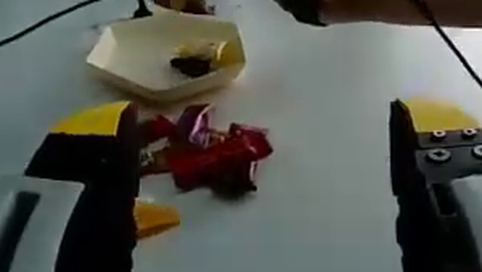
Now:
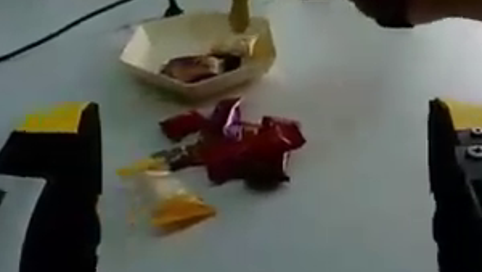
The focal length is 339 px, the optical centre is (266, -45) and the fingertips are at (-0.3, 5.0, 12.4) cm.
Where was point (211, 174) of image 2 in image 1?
[178, 182]
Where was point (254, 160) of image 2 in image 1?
[221, 168]
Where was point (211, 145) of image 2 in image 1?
[177, 152]
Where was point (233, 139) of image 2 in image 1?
[200, 146]
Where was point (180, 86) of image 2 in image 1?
[147, 90]
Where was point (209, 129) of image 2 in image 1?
[176, 135]
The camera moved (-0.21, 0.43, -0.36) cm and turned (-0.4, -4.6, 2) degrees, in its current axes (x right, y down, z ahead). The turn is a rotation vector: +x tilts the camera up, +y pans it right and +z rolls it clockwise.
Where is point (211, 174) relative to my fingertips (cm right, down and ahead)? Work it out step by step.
Same point in image 1: (178, 182)
Lens distortion: too large to triangulate
Depth by eye ≈ 23.0 cm
Right of the camera ≈ -4.4 cm
Down from the camera ≈ 17.7 cm
From the fingertips = (right, down, depth) − fingertips = (-4.4, 17.7, 23.0) − (-0.3, 5.0, 12.4) = (-4.1, 12.7, 10.6) cm
Would the fingertips close on that exact spot? no
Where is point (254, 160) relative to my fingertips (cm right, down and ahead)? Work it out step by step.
Same point in image 1: (221, 168)
Lens distortion: too large to triangulate
Depth by eye ≈ 23.3 cm
Right of the camera ≈ -0.9 cm
Down from the camera ≈ 16.2 cm
From the fingertips = (right, down, depth) − fingertips = (-0.9, 16.2, 23.3) − (-0.3, 5.0, 12.4) = (-0.6, 11.2, 10.9) cm
Would the fingertips close on that exact spot? no
